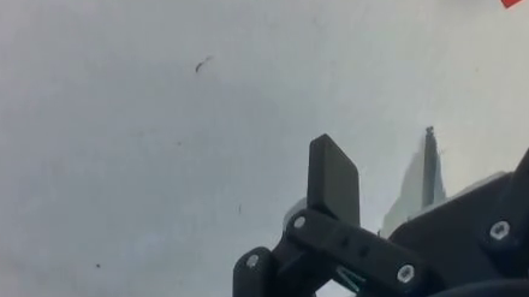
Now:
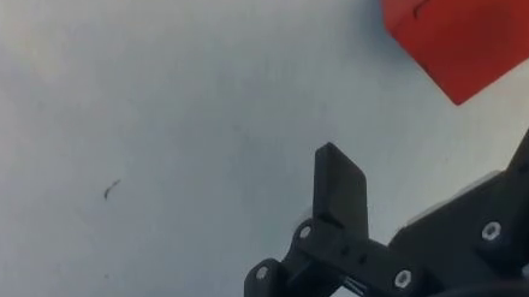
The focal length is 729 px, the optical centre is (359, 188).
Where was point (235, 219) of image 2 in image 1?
[297, 103]
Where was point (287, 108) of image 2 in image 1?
[360, 8]
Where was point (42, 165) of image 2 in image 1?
[151, 35]
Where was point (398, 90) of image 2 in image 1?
[450, 3]
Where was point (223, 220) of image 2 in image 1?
[287, 103]
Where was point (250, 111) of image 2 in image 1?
[330, 7]
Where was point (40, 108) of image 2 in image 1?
out of view
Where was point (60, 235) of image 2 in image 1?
[150, 101]
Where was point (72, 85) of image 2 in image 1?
out of view
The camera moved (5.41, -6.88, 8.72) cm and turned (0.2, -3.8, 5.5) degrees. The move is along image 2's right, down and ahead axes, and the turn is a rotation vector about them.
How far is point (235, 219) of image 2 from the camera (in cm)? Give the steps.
In image 1: (297, 103)
Lens distortion: small
Without the rotation = (297, 103) rotated by (-0.2, 3.8, -5.5) degrees = (338, 110)
Shift in y = 110 − 219 = -109 px
Pixels from centre = 110 − 188 = -78 px
Depth = (focal length × move down − pixels from centre × move ahead) / shift = (729 × (-6.88) − (-78) × 8.72) / (-109) = (-5015.52 − (-680.16)) / (-109) = -4335.36 / (-109) = 39.8 cm
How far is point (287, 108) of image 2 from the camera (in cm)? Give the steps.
In image 1: (360, 8)
Lens distortion: small
Without the rotation = (360, 8) rotated by (-0.2, 3.8, -5.5) degrees = (391, 9)
Shift in x = 391 − 287 = 104 px
Pixels from centre = 391 − 359 = 32 px
Depth = (focal length × move right − pixels from centre × move ahead) / shift = (729 × 5.41 − 32 × 8.72) / 104 = (3943.89 − 279.04) / 104 = 3664.85 / 104 = 35.2 cm
